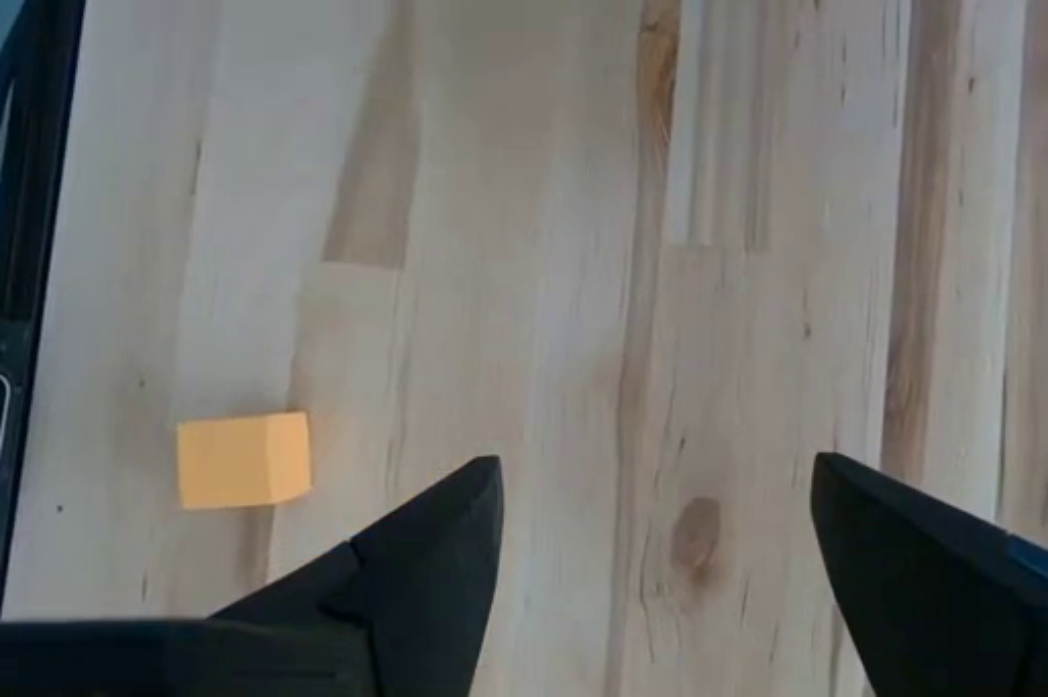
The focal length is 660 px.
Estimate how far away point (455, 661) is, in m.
0.08
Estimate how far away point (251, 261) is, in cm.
24.5
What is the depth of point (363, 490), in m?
0.24
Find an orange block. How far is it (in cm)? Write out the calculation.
Location: (243, 455)
Opposite edges: (240, 419), (248, 504)
Apparent size = sqrt((248 - 240)^2 + (504 - 419)^2) = 85 px
Physical size: about 2.8 cm
Distance from the camera = focal length * physical size / apparent size = 660 * 2.8 / 85 = 21.7 cm
